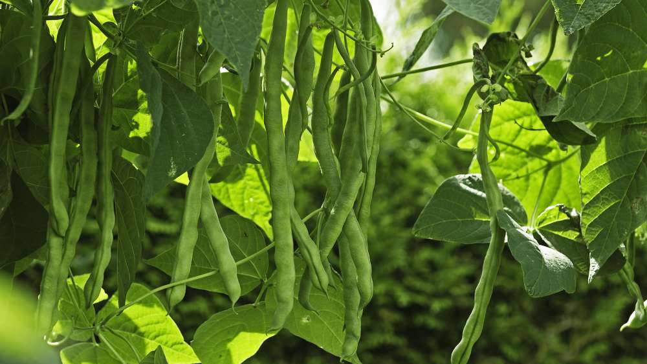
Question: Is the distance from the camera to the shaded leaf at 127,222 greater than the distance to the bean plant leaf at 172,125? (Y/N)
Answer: Y

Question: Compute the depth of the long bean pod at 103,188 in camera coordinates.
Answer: around 65.8cm

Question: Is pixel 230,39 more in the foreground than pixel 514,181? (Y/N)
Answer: Y

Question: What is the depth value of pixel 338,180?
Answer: around 67.8cm

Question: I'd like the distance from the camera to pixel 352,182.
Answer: around 66.8cm

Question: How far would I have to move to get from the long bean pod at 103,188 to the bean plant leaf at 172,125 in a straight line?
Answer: around 7.8cm

